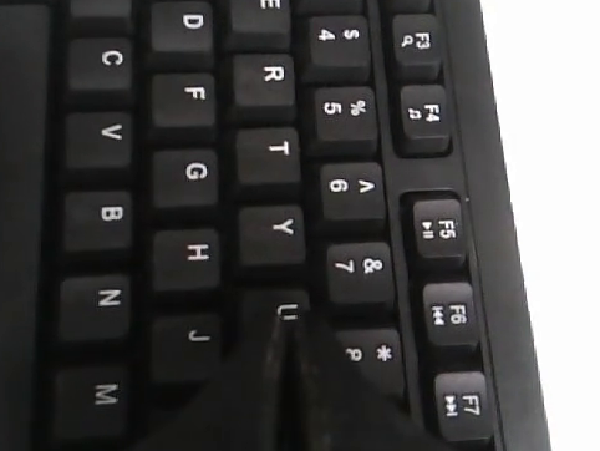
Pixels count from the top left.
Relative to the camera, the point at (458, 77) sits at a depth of 15.2 cm.
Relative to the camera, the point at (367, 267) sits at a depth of 13.5 cm.
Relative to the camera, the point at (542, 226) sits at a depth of 16.9 cm.
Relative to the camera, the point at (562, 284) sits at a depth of 16.6 cm.
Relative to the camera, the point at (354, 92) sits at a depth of 14.6 cm.
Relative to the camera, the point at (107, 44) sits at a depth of 14.3 cm.
